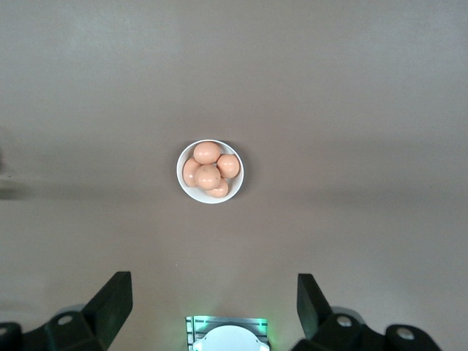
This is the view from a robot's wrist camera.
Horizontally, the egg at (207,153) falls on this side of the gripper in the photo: left
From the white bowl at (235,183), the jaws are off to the left as seen in the photo.
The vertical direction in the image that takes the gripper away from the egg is down.
